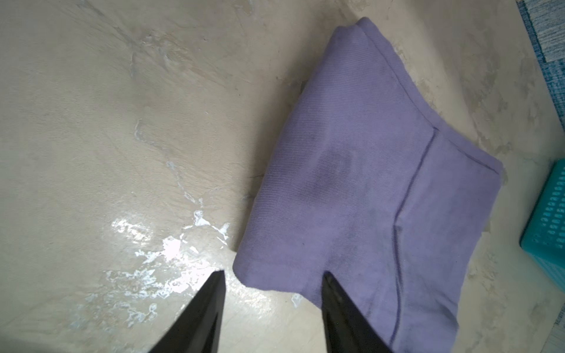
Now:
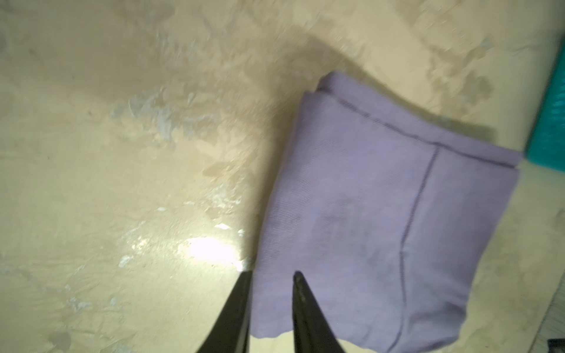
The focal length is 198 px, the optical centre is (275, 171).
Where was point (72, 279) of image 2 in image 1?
[208, 198]
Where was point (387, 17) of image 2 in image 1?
[458, 104]
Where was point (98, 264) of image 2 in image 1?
[230, 193]
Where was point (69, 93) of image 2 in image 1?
[273, 65]
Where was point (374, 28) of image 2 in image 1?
[449, 107]
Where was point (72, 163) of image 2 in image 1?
[252, 110]
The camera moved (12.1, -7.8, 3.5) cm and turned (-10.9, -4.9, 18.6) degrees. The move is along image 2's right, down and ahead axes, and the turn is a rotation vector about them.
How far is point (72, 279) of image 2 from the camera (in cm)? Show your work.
In image 1: (208, 198)
Lens distortion: small, but non-square pixels can throw off triangulation
Depth by eye ≈ 15.9 cm
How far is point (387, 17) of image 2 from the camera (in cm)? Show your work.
In image 1: (458, 104)
Lens distortion: small, but non-square pixels can throw off triangulation
Depth by eye ≈ 19.4 cm
